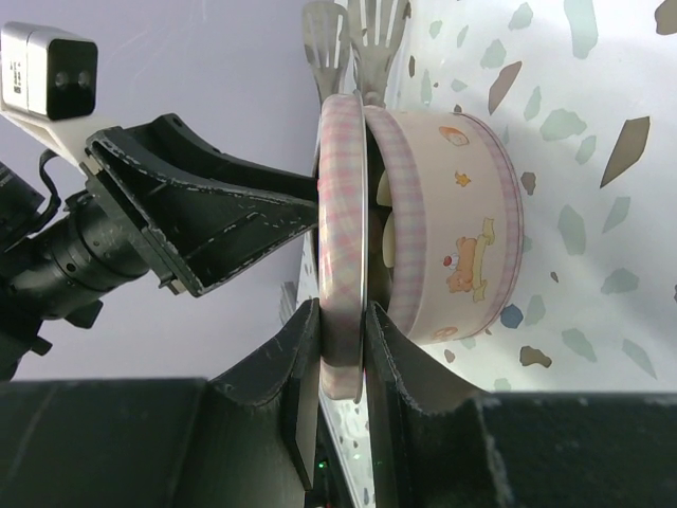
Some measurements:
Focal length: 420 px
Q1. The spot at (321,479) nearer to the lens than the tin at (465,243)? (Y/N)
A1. N

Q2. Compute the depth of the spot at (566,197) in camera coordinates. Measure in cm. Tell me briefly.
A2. Maybe 17 cm.

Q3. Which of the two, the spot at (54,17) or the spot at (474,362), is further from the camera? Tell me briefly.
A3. The spot at (54,17) is deeper.

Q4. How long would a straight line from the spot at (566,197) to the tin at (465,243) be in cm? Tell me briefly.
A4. Somewhere around 4 cm.

